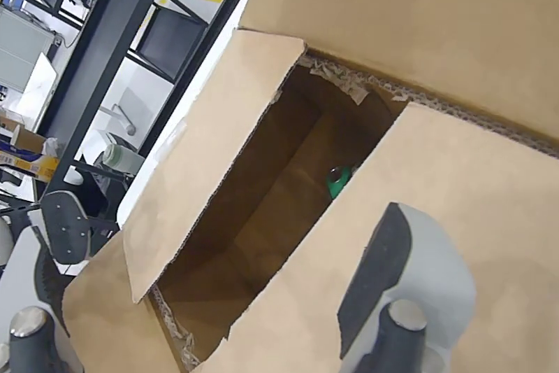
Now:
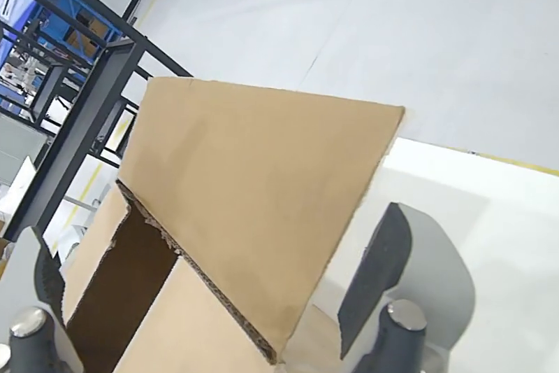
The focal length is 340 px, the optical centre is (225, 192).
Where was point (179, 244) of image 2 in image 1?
[415, 85]
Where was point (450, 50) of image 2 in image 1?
out of view
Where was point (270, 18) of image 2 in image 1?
out of view
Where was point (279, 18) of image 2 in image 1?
out of view
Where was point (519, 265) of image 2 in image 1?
out of view
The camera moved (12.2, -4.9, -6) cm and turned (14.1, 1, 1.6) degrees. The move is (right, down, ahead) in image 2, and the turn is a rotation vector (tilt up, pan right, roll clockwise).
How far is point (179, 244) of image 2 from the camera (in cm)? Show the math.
Match in image 1: (415, 85)
Lens distortion: too large to triangulate
Estimated depth ≈ 23.6 cm
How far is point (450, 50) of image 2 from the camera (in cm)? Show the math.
Match in image 1: out of view, so can't triangulate
Estimated depth ≈ 105.2 cm
